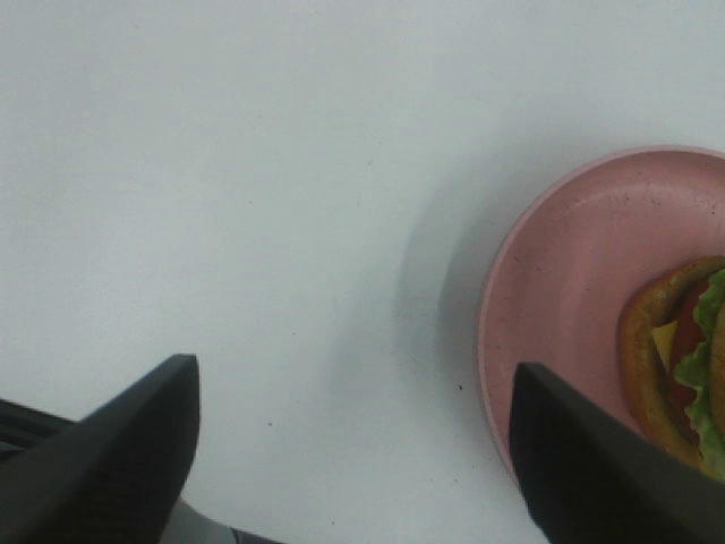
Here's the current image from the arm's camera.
(1) Determine if the end effector, advanced 5 in along its pointing direction, would still be short of the burger at (x=680, y=363). Answer in JSON.
Solution: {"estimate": false}
(2) If we only count the gripper's forward direction, how far is the pink plate at (x=556, y=285) from the fingertips? Give it in inches. Answer in JSON.
Solution: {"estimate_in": 6.1}
(3) Gripper pointing at the pink plate at (x=556, y=285) with under 1.6 in of offset from its axis? Answer in JSON.
Solution: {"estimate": false}
(4) what sideways move puts the gripper in line with the burger at (x=680, y=363)? Give it in inches. Answer in JSON. Count right as positive.
Solution: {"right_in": 4.7}
